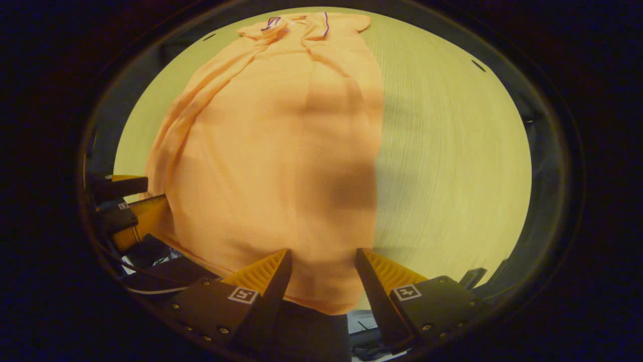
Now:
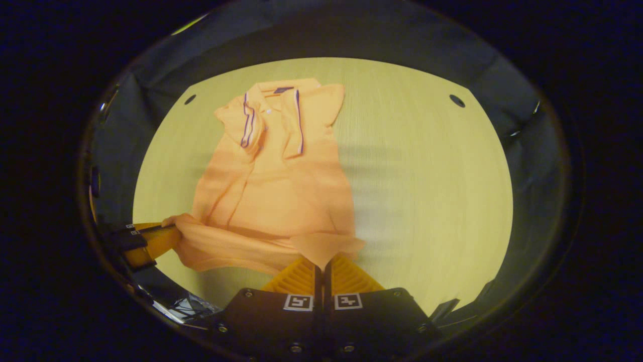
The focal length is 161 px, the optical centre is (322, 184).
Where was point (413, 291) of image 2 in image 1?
[457, 224]
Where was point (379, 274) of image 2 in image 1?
[420, 176]
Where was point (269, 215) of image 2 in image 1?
[271, 78]
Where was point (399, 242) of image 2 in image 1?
[442, 136]
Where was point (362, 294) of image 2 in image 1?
on the gripper
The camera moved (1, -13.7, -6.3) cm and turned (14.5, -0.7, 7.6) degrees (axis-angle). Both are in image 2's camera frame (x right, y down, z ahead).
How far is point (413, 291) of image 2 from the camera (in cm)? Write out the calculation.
Match in image 1: (457, 224)
Lens distortion: too large to triangulate
Estimated depth: about 17.4 cm
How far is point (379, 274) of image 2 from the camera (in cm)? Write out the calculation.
Match in image 1: (420, 176)
Lens distortion: too large to triangulate
Estimated depth: about 19.2 cm
